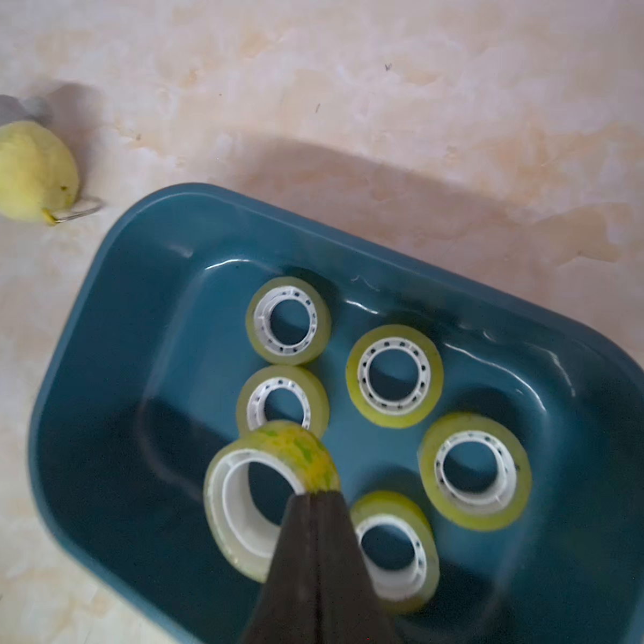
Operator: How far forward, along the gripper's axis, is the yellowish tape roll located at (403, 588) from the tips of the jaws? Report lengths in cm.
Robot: Roughly 3.9 cm
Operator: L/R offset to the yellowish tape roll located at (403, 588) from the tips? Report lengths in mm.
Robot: Right 44 mm
